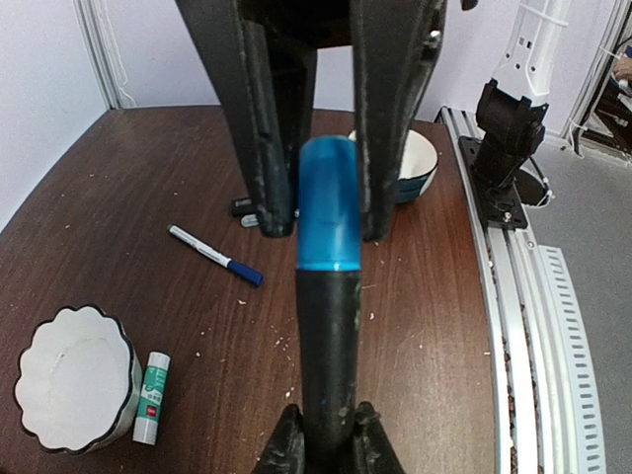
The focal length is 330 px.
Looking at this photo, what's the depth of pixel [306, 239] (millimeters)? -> It's roughly 76 mm from the lens.
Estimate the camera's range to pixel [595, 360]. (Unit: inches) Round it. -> Maybe 11 in.
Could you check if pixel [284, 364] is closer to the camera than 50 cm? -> yep
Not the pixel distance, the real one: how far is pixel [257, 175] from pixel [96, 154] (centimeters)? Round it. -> ~58 cm
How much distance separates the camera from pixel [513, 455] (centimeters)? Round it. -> I'd estimate 22 cm.
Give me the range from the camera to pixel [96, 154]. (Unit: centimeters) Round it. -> 48 cm from the camera.
